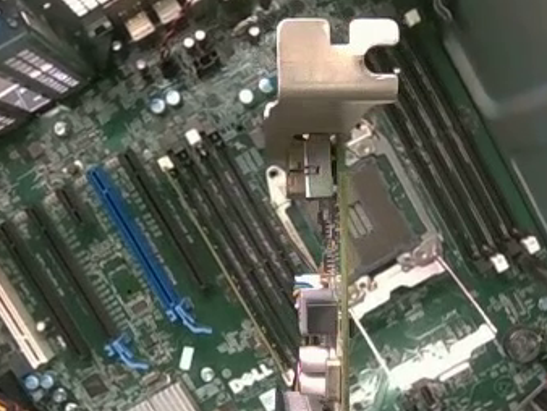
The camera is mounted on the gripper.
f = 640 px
1. Determine whether pixel <224, 361> is located at a distance greater than 20 cm from the camera.
yes
2. Determine whether pixel <161, 313> is located at a distance greater than 19 cm from the camera.
yes
3. Determine whether pixel <250, 42> is located at a distance greater than 20 cm from the camera.
yes
4. Determine whether pixel <267, 88> is located at a distance greater than 88 cm from the camera.
no
5. Determine whether pixel <261, 93> is located at a distance greater than 17 cm from the camera.
yes
6. Determine whether pixel <489, 141> is located at a distance greater than 20 cm from the camera.
yes
